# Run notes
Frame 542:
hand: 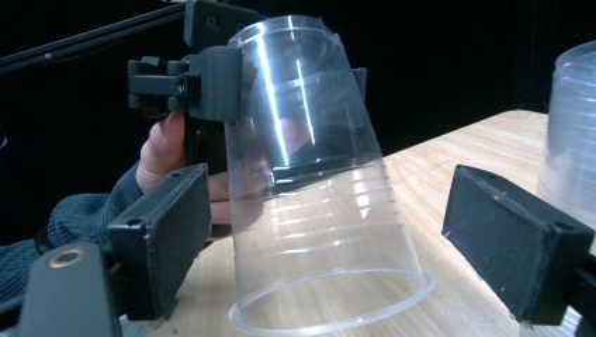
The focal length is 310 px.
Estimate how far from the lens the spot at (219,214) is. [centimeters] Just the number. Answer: 18.7
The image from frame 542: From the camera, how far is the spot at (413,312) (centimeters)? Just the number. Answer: 24.0
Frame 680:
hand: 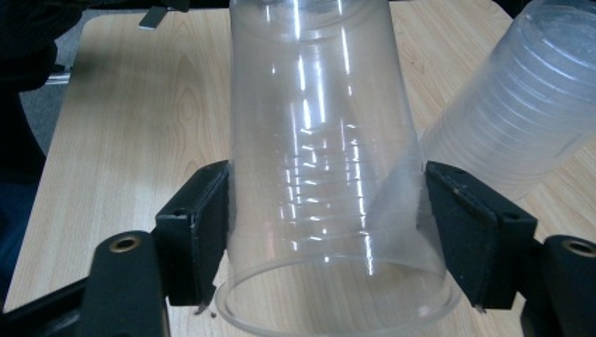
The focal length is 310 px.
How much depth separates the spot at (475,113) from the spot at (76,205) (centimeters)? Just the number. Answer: 11.5
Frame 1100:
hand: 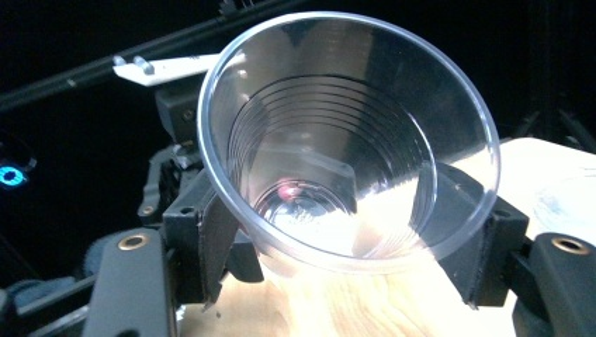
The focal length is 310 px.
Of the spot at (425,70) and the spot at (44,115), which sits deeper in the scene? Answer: spot at (44,115)
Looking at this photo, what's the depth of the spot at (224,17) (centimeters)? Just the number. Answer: 94.6
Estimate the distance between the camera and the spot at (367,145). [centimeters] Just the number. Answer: 13.9
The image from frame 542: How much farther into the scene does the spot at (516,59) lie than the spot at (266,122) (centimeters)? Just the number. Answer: 106.1
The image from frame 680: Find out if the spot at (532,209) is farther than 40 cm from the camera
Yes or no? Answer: no
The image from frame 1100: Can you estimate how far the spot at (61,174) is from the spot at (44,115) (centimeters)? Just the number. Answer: 20.2
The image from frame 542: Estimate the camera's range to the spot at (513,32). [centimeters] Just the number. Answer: 107.8
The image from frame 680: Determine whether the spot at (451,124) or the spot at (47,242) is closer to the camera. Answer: spot at (451,124)
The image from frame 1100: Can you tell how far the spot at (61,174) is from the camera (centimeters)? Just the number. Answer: 103.0
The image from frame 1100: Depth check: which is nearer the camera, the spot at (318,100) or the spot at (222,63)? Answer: spot at (222,63)
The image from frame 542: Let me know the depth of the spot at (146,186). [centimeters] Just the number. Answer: 20.8
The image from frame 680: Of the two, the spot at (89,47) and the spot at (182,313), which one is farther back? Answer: spot at (89,47)
